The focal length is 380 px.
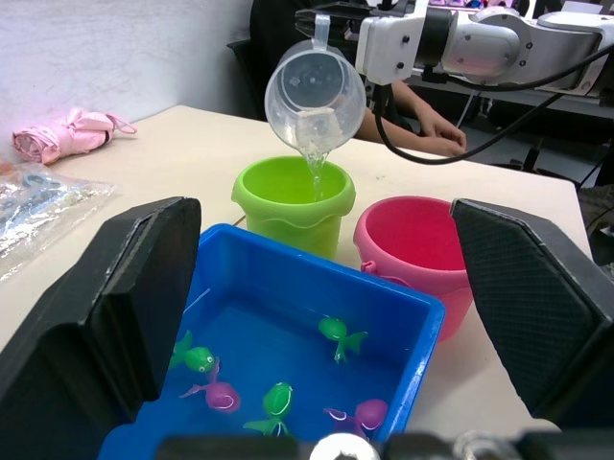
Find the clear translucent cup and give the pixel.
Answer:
(316, 94)

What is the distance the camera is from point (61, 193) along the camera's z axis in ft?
1.699

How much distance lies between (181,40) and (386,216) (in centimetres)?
71.7

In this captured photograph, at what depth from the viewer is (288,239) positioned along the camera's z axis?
333 mm

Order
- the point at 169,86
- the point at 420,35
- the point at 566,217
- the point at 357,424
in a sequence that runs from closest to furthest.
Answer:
the point at 357,424 → the point at 420,35 → the point at 566,217 → the point at 169,86

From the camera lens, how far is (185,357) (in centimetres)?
26.7

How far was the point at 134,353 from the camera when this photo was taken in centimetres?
6.4

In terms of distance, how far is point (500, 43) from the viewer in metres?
0.303

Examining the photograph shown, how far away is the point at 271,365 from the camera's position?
28.1 centimetres

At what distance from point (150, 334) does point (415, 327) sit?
22.9 cm

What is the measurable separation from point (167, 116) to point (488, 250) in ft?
2.930

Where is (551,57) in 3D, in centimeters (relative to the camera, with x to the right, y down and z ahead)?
(19.9, -14.0, 30.1)

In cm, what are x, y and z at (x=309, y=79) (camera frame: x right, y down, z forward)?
(0.3, -13.0, 32.5)

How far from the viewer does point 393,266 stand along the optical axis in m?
0.267

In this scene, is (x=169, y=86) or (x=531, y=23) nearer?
(x=531, y=23)

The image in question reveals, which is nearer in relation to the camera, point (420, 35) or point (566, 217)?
point (420, 35)

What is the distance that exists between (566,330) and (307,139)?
12.14 inches

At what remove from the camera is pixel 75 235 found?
1.474 ft
